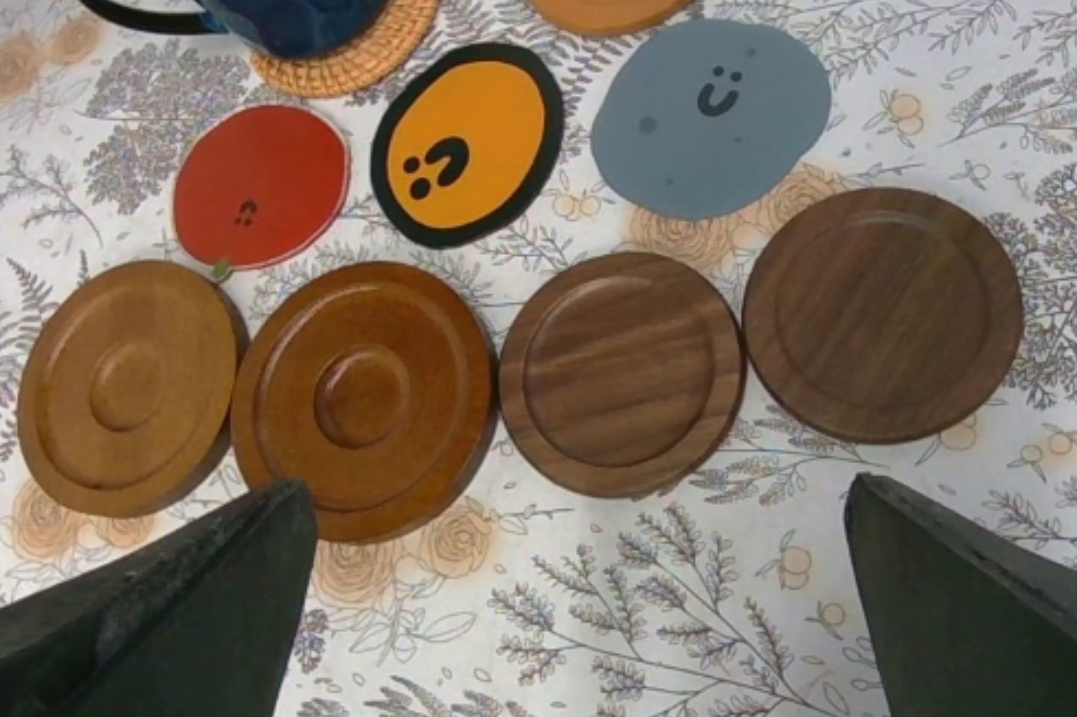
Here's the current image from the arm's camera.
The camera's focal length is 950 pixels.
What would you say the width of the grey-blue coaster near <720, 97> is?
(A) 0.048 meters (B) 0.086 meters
B

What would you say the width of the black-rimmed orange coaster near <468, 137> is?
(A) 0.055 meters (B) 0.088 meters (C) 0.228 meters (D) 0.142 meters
B

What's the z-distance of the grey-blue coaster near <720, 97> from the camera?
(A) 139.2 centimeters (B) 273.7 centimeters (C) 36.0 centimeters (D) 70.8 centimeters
C

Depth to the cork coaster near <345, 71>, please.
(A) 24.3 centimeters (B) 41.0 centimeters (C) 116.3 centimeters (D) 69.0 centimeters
B

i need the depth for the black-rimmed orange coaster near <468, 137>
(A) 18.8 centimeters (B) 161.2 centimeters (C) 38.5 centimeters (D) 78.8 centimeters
C

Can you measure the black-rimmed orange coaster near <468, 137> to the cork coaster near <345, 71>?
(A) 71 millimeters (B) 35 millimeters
A

